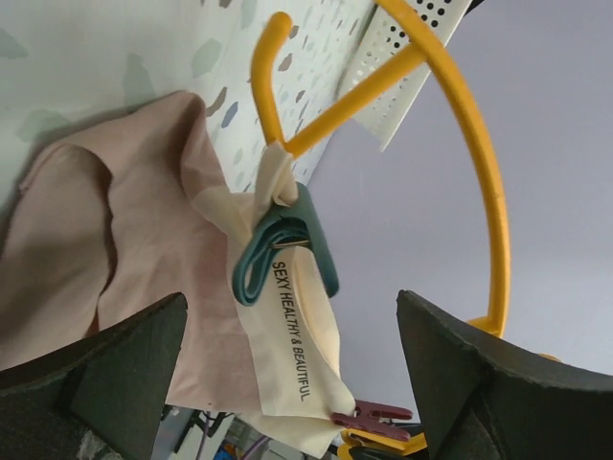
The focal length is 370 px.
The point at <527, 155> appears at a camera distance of 63.5 centimeters.
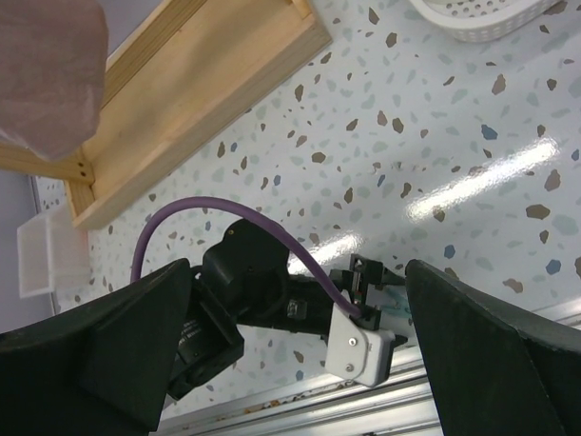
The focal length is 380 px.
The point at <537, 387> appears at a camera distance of 6.6 centimeters.
